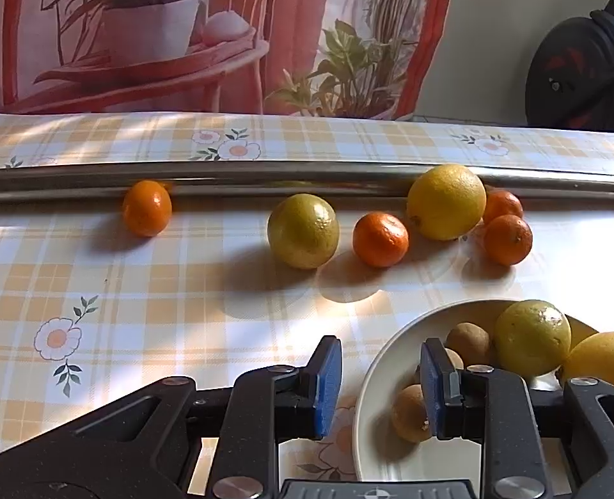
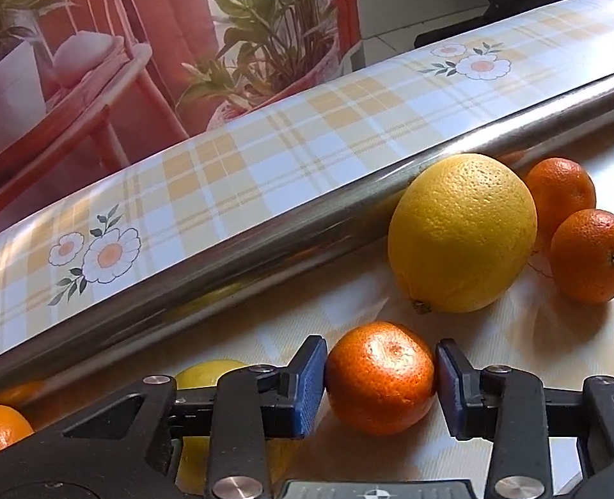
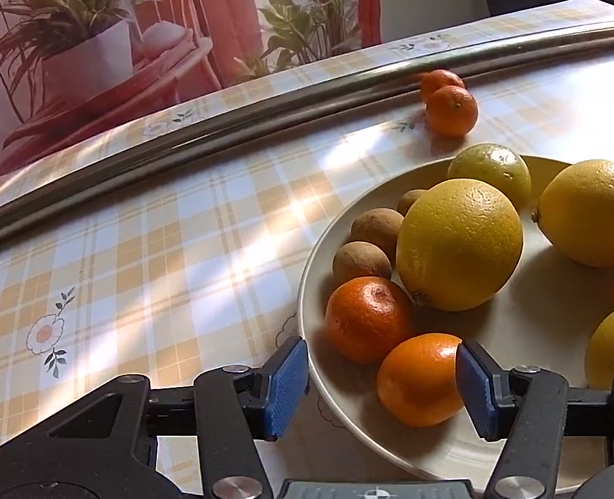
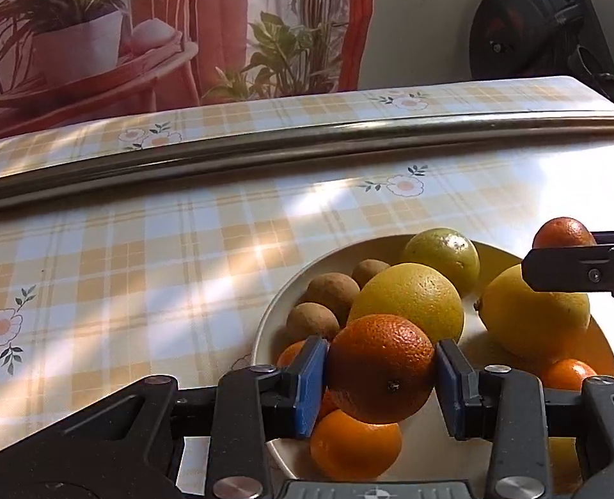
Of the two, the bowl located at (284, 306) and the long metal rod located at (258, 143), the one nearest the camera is the bowl.
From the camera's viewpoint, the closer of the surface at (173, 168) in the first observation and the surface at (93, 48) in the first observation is the surface at (173, 168) in the first observation.
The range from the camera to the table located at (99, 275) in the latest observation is 0.305 m.
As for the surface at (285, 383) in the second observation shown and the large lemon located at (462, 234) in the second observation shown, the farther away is the large lemon located at (462, 234) in the second observation shown.
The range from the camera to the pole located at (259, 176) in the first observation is 0.354 m.
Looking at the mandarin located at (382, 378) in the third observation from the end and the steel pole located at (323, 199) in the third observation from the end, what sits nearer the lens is the mandarin.
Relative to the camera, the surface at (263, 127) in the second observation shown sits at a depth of 0.304 m.
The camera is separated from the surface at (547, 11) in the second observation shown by 0.349 m.
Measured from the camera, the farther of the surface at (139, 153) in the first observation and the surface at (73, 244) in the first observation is the surface at (139, 153) in the first observation.
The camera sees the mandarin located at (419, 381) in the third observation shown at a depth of 0.158 m.
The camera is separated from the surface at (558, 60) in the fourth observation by 1.063 m.
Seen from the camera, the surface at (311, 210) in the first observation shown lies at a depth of 0.300 m.
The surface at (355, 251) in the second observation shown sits 0.216 m from the camera.
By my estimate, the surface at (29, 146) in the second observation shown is 0.445 m from the camera.
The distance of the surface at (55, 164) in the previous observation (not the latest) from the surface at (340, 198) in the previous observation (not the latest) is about 0.326 m.
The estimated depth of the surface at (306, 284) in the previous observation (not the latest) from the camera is 0.222 m.
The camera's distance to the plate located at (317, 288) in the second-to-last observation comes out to 0.226 m.
